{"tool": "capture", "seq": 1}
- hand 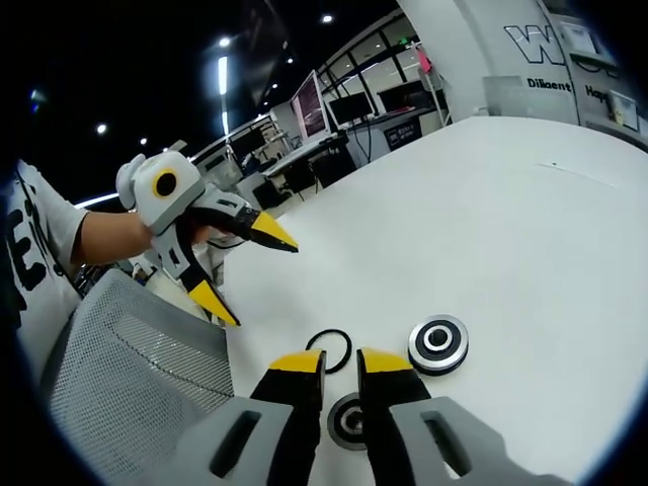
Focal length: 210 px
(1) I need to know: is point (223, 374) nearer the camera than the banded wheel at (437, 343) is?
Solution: no
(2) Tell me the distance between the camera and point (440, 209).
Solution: approximately 0.266 meters
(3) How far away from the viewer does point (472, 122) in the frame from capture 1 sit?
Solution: approximately 0.630 meters
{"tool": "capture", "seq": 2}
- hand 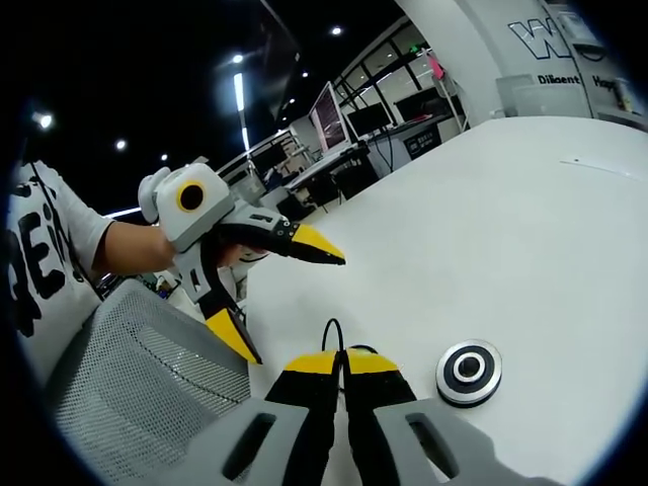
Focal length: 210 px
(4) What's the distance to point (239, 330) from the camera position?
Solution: approximately 0.135 meters
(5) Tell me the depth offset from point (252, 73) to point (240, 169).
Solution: approximately 2.828 meters
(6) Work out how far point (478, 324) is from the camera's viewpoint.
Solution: approximately 0.123 meters
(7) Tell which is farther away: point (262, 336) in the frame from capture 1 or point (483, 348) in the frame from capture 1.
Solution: point (262, 336) in the frame from capture 1
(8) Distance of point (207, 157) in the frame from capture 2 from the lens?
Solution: approximately 4.223 meters
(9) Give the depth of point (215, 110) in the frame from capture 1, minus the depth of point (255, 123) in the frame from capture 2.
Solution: -0.723 meters
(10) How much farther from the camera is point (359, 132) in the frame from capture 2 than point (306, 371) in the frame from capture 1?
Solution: 2.203 meters
